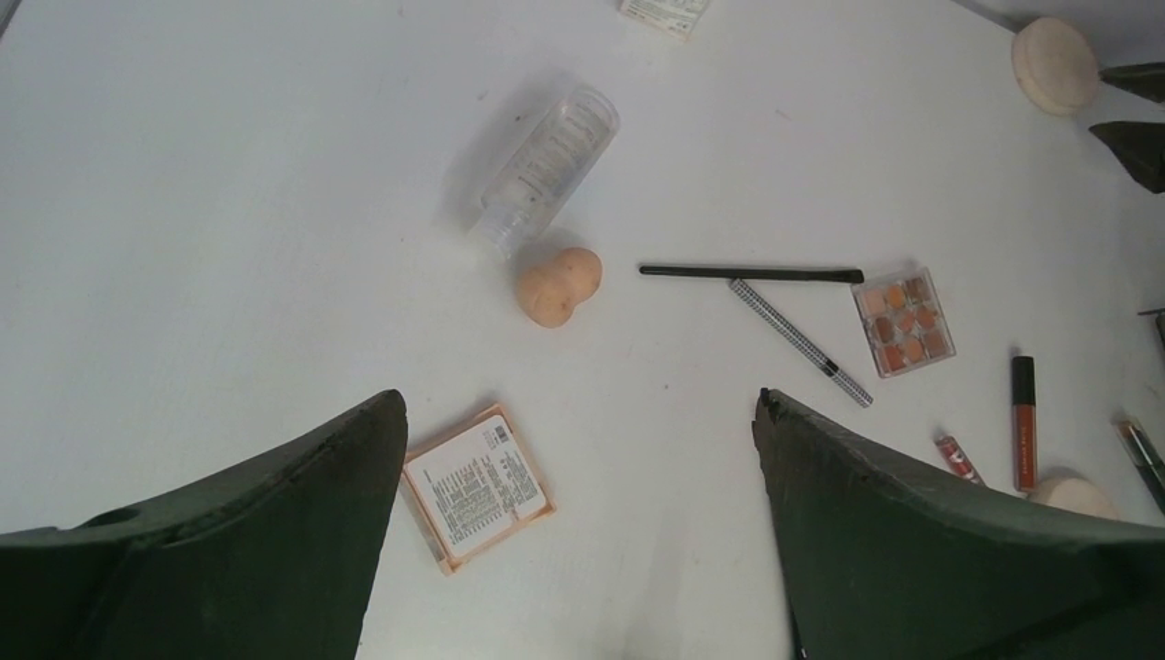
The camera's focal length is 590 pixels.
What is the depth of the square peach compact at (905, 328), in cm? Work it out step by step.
Actual size ≈ 6.9 cm
Edges: (889, 277), (918, 367)
Apparent size = √((918 - 889)² + (367 - 277)²) = 95 px
Distance from the camera = focal length × actual size / apparent size = 590 × 6.9 / 95 = 42.9 cm
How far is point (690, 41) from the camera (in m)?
0.427
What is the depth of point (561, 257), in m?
0.342
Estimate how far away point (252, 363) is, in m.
0.311
